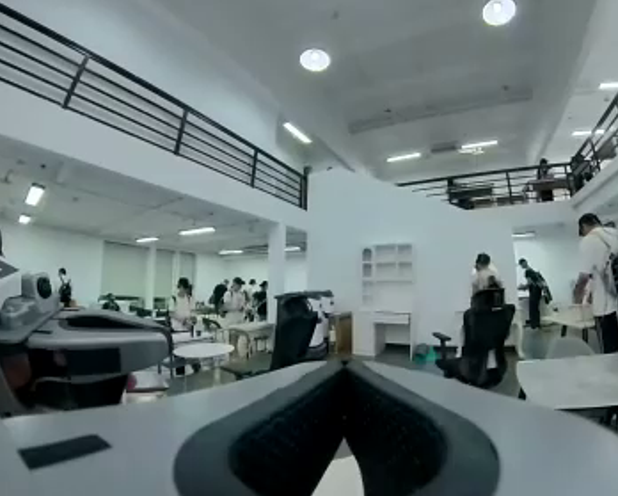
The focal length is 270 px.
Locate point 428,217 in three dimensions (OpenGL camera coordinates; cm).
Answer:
(208.7, 51.9, -438.0)

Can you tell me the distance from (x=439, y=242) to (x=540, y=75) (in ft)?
16.017

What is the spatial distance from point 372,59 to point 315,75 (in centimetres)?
138.8

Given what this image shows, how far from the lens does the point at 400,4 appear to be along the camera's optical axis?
11.639ft

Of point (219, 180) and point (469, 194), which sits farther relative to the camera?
point (469, 194)

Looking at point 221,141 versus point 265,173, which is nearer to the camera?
point 221,141

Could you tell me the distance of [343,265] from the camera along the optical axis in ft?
16.598

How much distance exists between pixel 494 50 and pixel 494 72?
706 millimetres

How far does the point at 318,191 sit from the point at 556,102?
5.860 meters

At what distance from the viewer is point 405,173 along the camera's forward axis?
29.799 feet

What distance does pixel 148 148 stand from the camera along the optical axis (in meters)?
3.100

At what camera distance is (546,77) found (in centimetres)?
390.3

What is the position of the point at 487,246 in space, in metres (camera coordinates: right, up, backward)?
(2.970, 0.000, -3.909)

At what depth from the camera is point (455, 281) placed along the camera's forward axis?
4037 millimetres

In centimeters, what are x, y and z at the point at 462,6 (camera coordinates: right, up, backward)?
(261.3, 435.0, -327.0)

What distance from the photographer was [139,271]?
25.580 feet

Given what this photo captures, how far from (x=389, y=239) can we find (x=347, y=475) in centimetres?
403.7

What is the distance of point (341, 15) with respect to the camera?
3.953 m

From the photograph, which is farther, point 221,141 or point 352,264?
point 352,264

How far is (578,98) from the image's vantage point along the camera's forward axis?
4140 millimetres

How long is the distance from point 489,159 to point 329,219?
6673mm
